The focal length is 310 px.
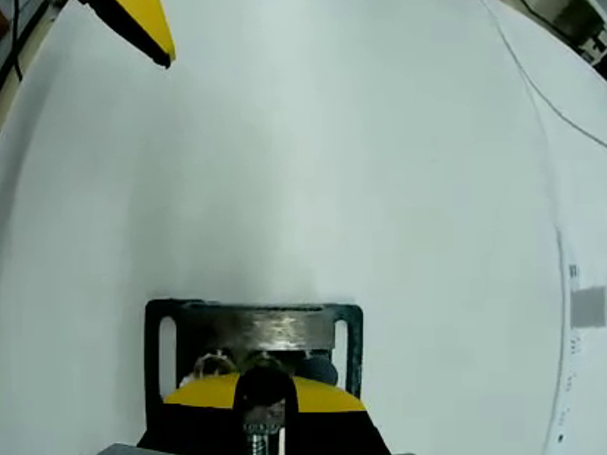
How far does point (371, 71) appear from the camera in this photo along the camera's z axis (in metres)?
0.252

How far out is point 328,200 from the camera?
0.699 feet

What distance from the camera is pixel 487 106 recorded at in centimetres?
27.6

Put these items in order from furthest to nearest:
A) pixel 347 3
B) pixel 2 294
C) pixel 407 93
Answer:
pixel 347 3, pixel 407 93, pixel 2 294

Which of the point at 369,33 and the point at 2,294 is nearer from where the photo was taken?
the point at 2,294

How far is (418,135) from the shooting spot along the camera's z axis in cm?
24.3

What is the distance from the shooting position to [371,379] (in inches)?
7.47

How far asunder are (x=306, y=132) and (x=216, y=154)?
0.221 ft

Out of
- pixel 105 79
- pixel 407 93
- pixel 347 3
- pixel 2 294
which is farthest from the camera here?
pixel 347 3

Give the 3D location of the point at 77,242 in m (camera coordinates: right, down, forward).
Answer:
(-0.153, 0.011, 0.172)

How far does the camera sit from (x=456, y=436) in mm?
190

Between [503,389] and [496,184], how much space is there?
18.4 cm

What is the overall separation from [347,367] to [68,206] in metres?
0.222

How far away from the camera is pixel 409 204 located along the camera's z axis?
0.225 m

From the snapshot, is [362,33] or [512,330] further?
[362,33]

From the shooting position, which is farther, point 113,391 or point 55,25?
point 55,25

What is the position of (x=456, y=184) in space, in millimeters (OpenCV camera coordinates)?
(130, -36, 239)

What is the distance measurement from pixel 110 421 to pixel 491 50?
553mm

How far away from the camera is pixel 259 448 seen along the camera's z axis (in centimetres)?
13.3

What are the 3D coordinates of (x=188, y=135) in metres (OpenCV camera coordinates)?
(-0.080, -0.066, 0.205)

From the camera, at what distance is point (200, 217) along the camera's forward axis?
19.3 centimetres

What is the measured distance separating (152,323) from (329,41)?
274mm

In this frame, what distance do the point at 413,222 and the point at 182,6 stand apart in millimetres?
294
